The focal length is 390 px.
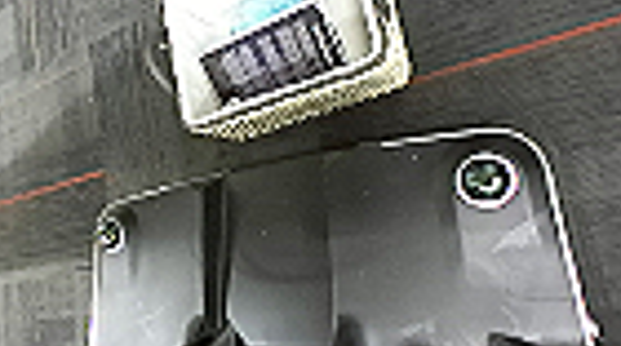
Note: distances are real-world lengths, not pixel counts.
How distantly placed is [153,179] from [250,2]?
49.6 cm

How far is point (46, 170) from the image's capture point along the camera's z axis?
1.12 meters

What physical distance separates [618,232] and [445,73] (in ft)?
1.12

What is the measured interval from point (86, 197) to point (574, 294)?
3.616 ft

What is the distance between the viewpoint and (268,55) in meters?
0.68

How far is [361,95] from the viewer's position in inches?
26.87

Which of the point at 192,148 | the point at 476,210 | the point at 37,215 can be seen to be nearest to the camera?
the point at 476,210

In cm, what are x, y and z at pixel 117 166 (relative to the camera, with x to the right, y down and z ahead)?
(-51.0, -1.7, 99.8)

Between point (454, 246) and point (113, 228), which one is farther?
point (113, 228)

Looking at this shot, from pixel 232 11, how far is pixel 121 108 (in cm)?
42.1

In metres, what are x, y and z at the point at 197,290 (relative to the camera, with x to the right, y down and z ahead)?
(-0.154, 0.160, 0.524)

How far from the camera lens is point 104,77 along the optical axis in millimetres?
1026

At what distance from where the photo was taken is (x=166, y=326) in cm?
53.6

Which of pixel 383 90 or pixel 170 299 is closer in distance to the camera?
pixel 170 299

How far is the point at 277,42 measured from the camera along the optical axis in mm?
660

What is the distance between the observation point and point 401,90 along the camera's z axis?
70.1 centimetres

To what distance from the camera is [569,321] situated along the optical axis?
345 mm
